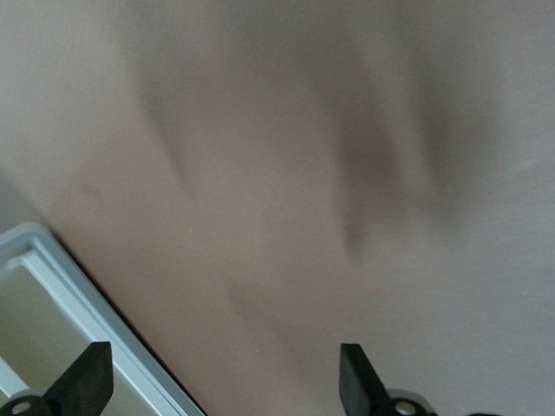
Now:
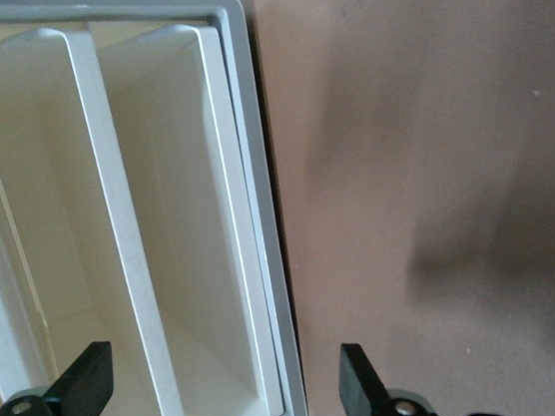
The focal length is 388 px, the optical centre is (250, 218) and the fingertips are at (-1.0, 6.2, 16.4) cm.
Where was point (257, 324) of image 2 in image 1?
out of view
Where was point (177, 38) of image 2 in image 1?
[12, 272]
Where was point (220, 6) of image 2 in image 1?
[30, 235]
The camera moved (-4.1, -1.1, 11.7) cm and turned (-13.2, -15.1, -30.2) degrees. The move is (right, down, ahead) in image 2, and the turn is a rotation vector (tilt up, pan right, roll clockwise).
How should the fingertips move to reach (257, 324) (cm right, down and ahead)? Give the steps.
Match in image 1: out of view, so can't triangulate
Depth ≈ 24.4 cm
Right of the camera = (x - centre x) · depth / focal length = (257 - 250) · 24.4 / 388 = 0.4 cm
Down from the camera = (y - centre y) · depth / focal length = (324 - 218) · 24.4 / 388 = 6.7 cm
From the fingertips = (right, down, depth) - fingertips = (0.4, 6.7, 24.4) - (-1.0, 6.2, 16.4) = (1.4, 0.5, 8.0) cm
Between the fingers? no
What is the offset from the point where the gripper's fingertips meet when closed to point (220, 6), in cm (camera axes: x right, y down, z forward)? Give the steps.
Match in image 1: (30, 235)
Lens distortion: small
Without the rotation = (30, 235) rotated by (13.2, 15.1, 30.2) degrees = (181, 69)
Disparity in y = 69 - 6 = 63 px
Pixels from centre = 69 - 218 = -149 px
Depth = (focal length · move down - pixels from centre · move ahead) / disparity = (388 · (-1.1) - (-149) · 11.7) / 63 = (-426.8 - (-1743.3)) / 63 = 1316.5 / 63 = 20.9 cm
Right of the camera ≈ -1.7 cm
Down from the camera ≈ -11.6 cm
From the fingertips = (right, down, depth) - fingertips = (-1.7, -11.6, 20.9) - (-1.0, 6.2, 16.4) = (-0.7, -17.8, 4.5) cm
Between the fingers? no
